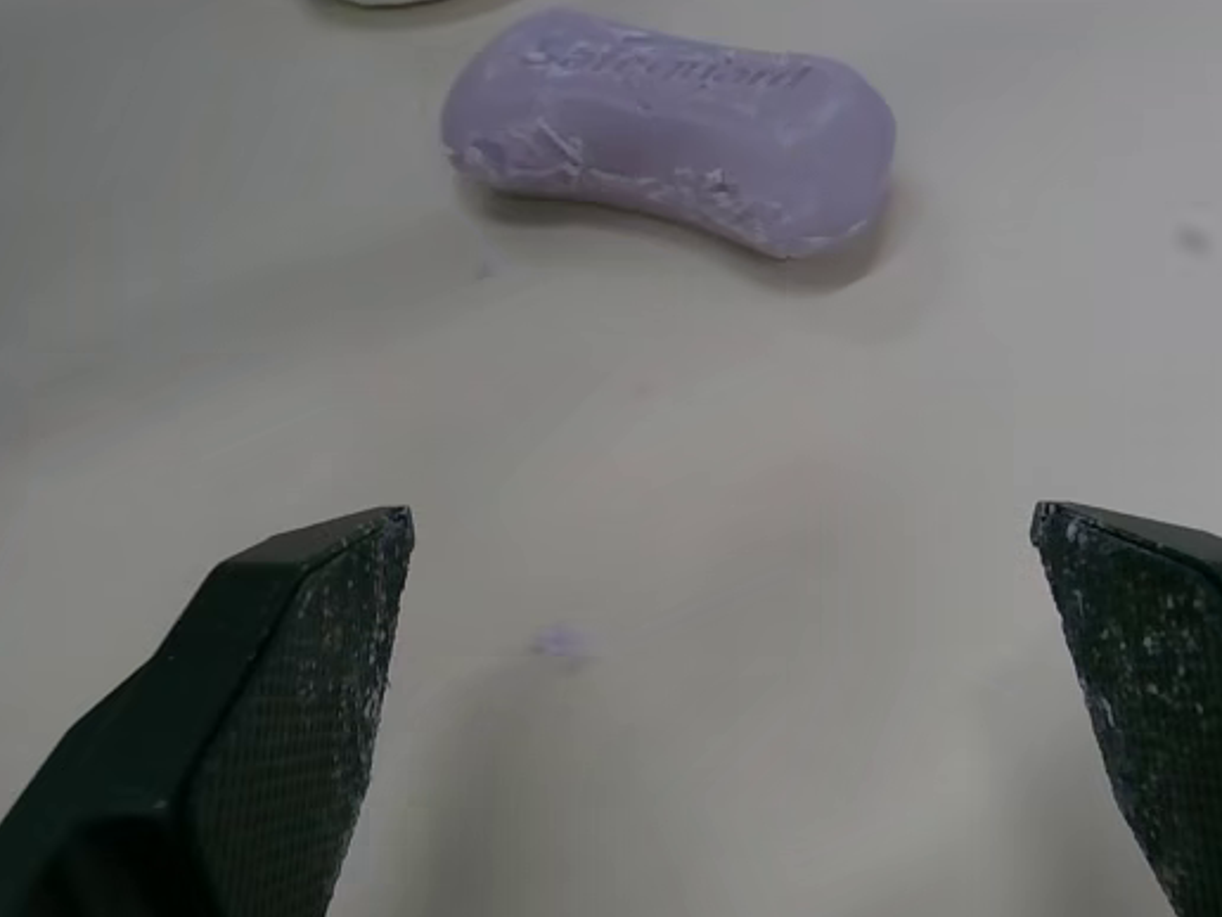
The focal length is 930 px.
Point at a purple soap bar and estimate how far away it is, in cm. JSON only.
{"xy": [763, 148], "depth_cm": 15.5}
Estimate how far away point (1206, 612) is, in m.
0.07
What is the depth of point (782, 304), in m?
0.17
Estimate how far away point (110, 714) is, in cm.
6.1
